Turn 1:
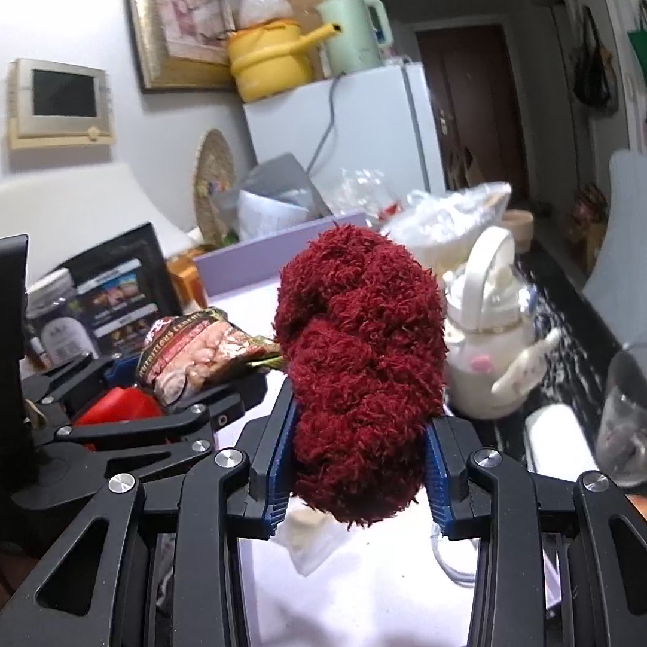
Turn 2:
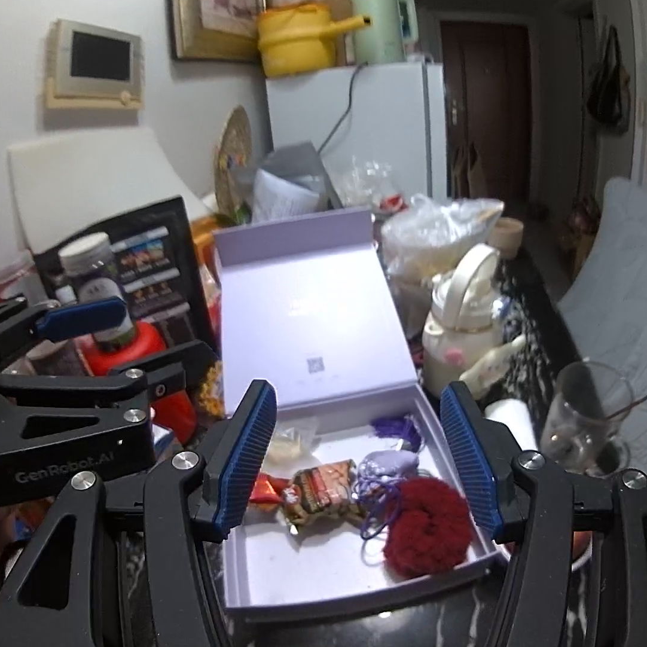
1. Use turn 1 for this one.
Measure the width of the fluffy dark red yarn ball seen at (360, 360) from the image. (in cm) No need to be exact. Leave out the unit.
5
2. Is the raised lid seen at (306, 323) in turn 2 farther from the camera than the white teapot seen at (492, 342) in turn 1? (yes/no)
Yes.
